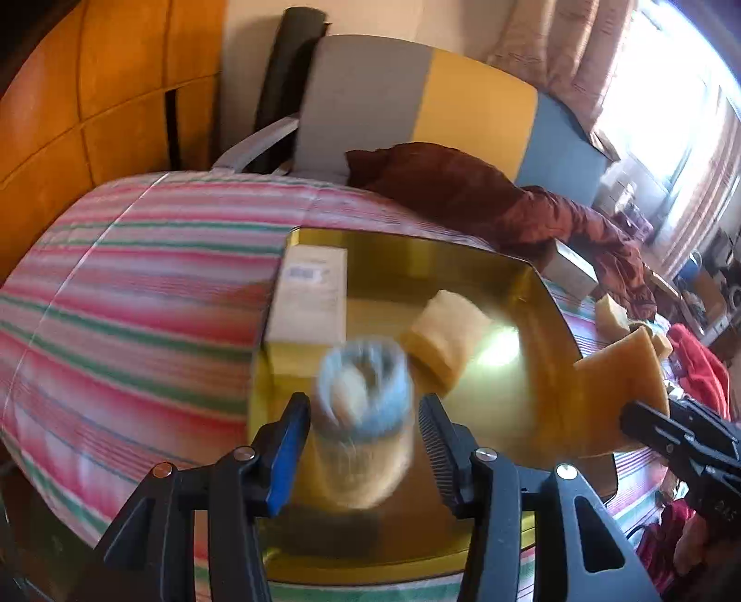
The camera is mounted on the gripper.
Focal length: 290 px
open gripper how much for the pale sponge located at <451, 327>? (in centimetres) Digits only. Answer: 5.5
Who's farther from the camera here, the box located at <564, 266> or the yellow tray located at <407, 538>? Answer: box
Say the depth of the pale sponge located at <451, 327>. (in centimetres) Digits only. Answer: 23.0
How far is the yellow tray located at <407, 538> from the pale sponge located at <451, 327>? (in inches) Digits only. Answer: 6.7
